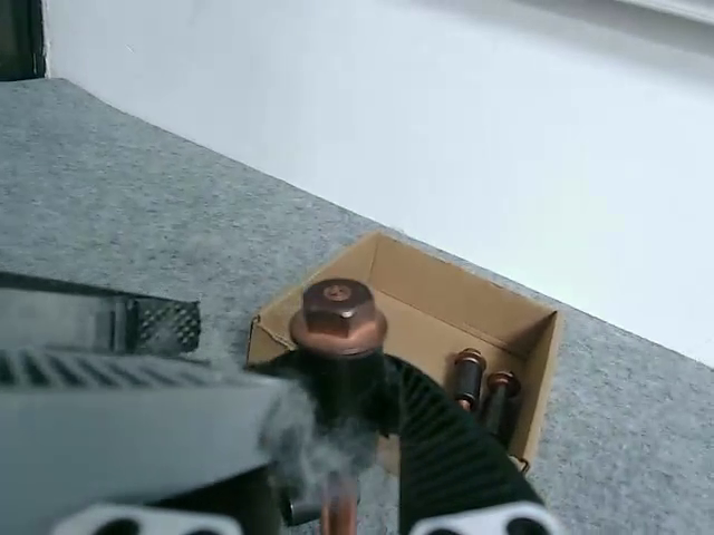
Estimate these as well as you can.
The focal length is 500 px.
I'm checking: the box @ 534,334 further than 20 inches from the camera? Write 1 for yes and 0 for no. 0
Could you estimate how far the point at 514,387 is from the camera in inches? Reply in plain English. Maybe 12.5 inches.
What's the distance to the point at 213,290 from the camera position in inches? Reply in plain English. The camera is 14.1 inches from the point at 213,290.
